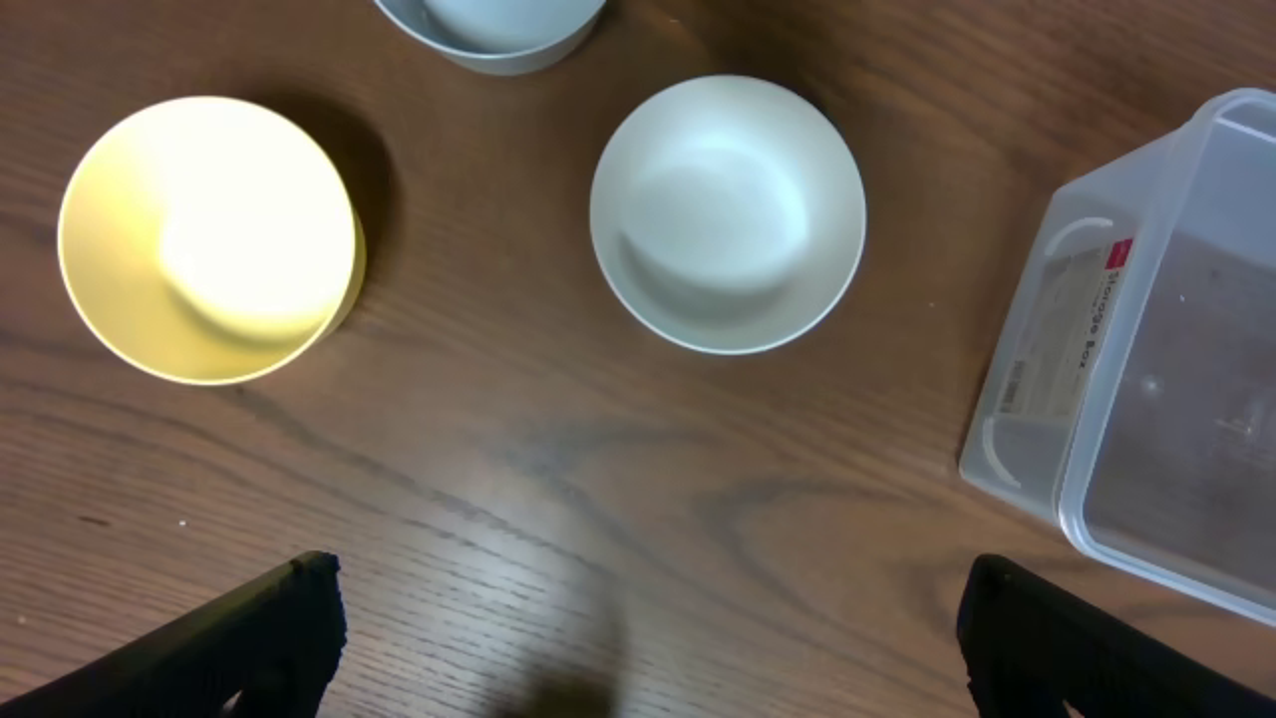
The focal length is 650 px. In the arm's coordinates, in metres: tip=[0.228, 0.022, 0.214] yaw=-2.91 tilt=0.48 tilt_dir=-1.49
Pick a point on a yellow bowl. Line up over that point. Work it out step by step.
Yellow bowl: pixel (210, 238)
Going straight down, the gripper lands at: (605, 438)
Gap right in the image ~ -0.188 m
Gap up in the image ~ 0.095 m
Image right, in the arm's axes = (cos(yaw), sin(yaw)) = (cos(-2.91), sin(-2.91)) = (-0.973, -0.230)
Image up, in the arm's axes = (-sin(yaw), cos(yaw)) = (0.230, -0.973)
Move = gap right * image right + gap up * image up = -0.188 * (-0.973, -0.230) + 0.095 * (0.230, -0.973) = (0.205, -0.049) m
Target = tip + move = (0.228, 0.022) + (0.205, -0.049) = (0.433, -0.027) m
Length of the move = sqrt(0.205**2 + (-0.049)**2) = 0.211 m
Lined up before the move (within 0.02 m)? 0.211 >= 0.02, so no
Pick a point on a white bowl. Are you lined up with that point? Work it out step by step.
White bowl: pixel (728, 188)
Going straight down, the gripper lands at: (605, 438)
Gap right in the image ~ 0.060 m
Gap up in the image ~ 0.124 m
Image right, in the arm's axes = (cos(yaw), sin(yaw)) = (cos(-2.91), sin(-2.91)) = (-0.973, -0.230)
Image up, in the arm's axes = (-sin(yaw), cos(yaw)) = (0.230, -0.973)
Move = gap right * image right + gap up * image up = 0.060 * (-0.973, -0.230) + 0.124 * (0.230, -0.973) = (-0.030, -0.134) m
Target = tip + move = (0.228, 0.022) + (-0.030, -0.134) = (0.198, -0.112) m
Length of the move = sqrt((-0.030)**2 + (-0.134)**2) = 0.137 m
Lined up (within 0.02 m)? 0.137 >= 0.02, so no
